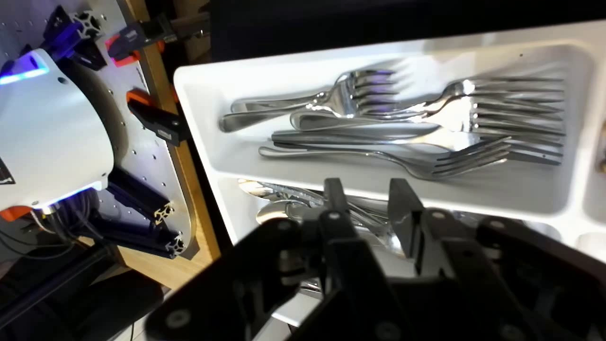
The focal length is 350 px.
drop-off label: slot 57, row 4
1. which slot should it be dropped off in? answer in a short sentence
it should go in slot 57.
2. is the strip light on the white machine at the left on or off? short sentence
the strip light is on, glowing blue.
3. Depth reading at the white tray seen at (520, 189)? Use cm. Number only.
20
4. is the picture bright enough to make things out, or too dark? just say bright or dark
bright
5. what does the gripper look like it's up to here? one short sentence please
it seems to be reaching into a cutlery tray to pick up or sort utensils.
